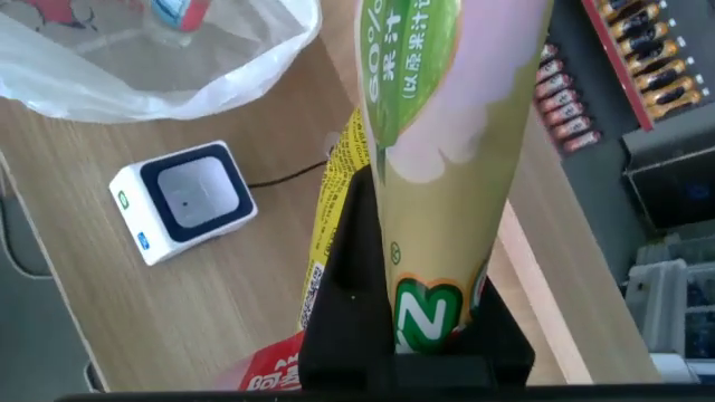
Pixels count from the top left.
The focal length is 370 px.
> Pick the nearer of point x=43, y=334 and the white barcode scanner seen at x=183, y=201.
white barcode scanner seen at x=183, y=201
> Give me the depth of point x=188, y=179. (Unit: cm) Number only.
36.8
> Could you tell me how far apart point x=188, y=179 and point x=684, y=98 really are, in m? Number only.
1.877
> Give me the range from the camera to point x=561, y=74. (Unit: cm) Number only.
166.2
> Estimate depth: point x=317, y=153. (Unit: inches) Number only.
21.8
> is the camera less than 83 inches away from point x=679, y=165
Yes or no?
No
